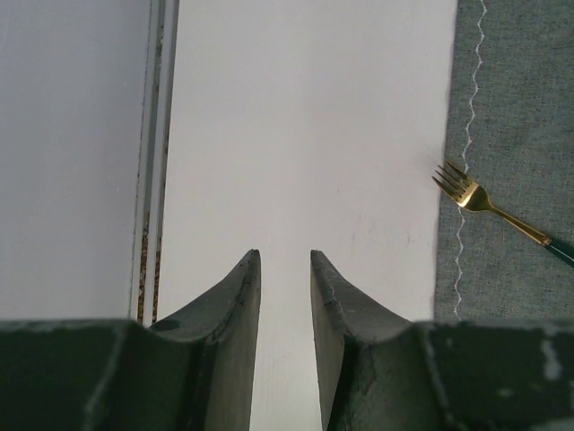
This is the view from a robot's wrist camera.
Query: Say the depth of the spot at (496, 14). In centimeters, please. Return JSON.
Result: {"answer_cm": 30}
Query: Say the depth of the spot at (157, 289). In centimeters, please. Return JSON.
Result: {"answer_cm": 38}
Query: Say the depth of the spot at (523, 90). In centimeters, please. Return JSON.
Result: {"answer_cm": 30}
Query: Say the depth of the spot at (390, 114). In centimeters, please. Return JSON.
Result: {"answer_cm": 32}
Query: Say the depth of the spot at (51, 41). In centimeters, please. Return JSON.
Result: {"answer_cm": 29}
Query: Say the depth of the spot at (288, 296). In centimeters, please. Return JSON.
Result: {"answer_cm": 34}
